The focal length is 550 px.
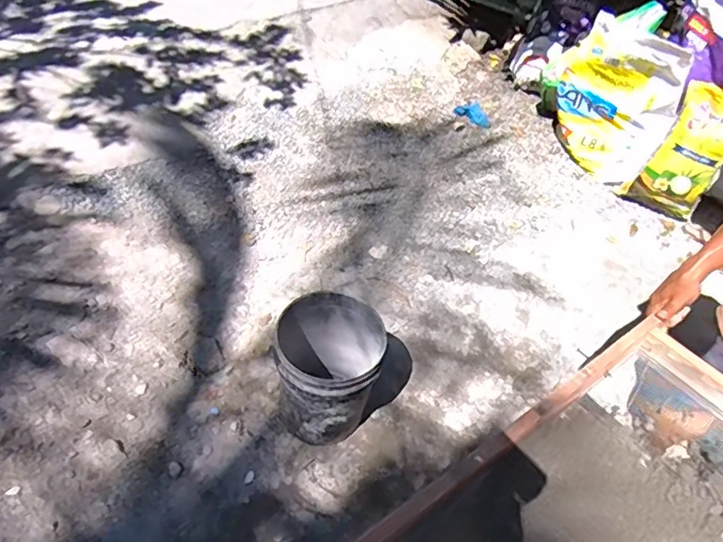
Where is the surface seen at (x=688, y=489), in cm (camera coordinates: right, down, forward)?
(49.1, 32.8, 82.3)

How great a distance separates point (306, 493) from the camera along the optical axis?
153.6 cm

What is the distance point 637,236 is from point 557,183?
46.3 cm

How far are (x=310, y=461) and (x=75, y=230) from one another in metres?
1.286

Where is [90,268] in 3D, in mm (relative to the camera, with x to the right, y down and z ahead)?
(-985, -9, 1991)

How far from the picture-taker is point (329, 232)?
2299 millimetres

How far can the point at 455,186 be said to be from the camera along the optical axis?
2.632 meters

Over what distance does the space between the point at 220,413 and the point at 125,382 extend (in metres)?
0.315

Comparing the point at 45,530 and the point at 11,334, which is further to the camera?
the point at 11,334

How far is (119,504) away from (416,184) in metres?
1.794

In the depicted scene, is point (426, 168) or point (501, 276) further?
point (426, 168)

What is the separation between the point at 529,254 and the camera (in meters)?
2.363

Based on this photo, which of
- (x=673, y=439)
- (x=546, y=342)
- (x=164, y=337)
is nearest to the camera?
(x=673, y=439)

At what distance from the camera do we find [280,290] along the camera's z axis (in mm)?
2039

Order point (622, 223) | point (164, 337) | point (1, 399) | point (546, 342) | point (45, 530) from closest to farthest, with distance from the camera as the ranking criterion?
point (45, 530) → point (1, 399) → point (164, 337) → point (546, 342) → point (622, 223)

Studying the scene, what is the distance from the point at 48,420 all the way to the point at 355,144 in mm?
1839

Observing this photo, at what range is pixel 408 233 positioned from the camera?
7.774 feet

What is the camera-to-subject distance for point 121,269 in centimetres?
200.6

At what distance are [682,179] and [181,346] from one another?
7.462 ft

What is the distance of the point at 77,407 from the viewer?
5.294 ft

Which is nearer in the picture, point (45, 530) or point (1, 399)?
point (45, 530)

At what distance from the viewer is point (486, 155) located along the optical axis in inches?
112.17

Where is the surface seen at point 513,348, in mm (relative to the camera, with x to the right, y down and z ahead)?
(551, 281, 1987)
